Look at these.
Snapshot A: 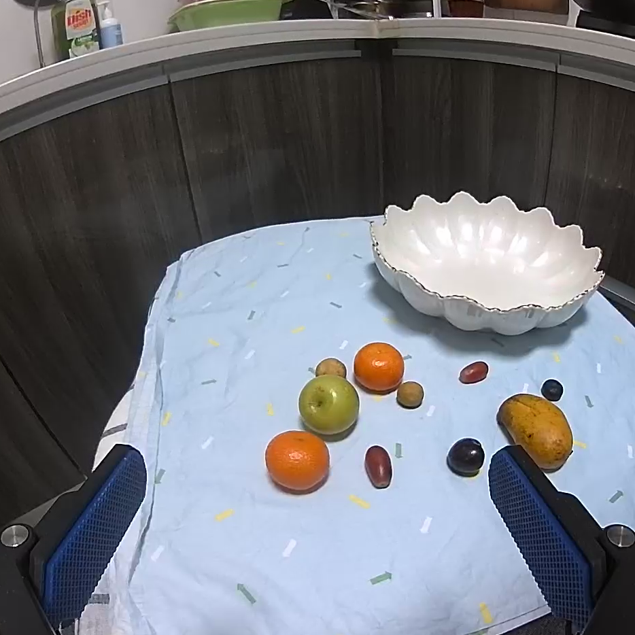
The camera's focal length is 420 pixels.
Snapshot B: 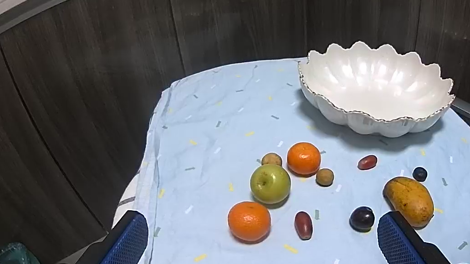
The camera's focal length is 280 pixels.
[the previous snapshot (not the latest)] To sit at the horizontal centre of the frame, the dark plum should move left.
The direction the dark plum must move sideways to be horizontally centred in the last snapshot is left.
